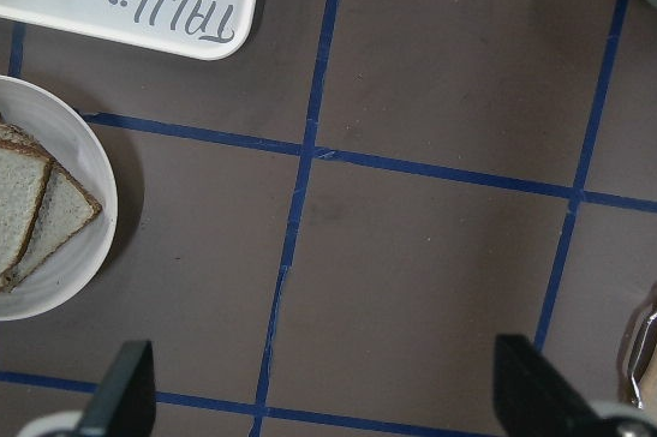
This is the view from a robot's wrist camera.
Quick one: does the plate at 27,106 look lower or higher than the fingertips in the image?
Higher
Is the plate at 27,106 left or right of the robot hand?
Left
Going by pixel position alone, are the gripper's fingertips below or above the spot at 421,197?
Below
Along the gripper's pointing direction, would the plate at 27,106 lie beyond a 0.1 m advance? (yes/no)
Yes
